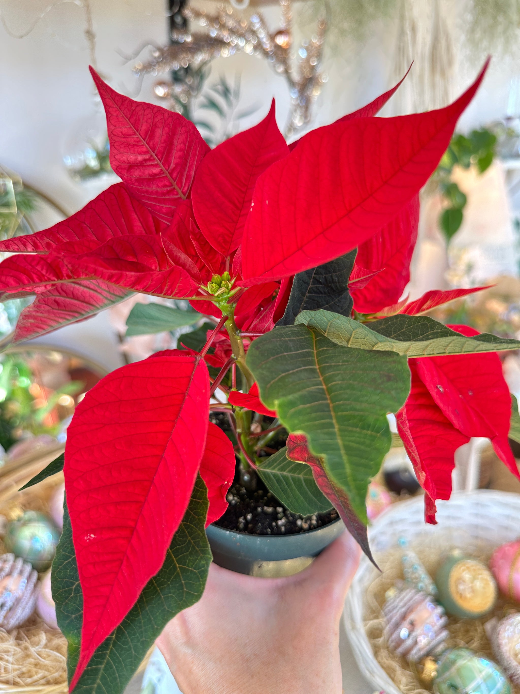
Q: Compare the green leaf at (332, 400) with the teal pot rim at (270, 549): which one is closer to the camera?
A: the green leaf
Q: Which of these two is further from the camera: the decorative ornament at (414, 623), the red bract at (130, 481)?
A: the decorative ornament
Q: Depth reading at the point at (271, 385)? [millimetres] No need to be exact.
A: 239 millimeters
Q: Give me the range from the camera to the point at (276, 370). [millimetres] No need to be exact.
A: 246 millimeters
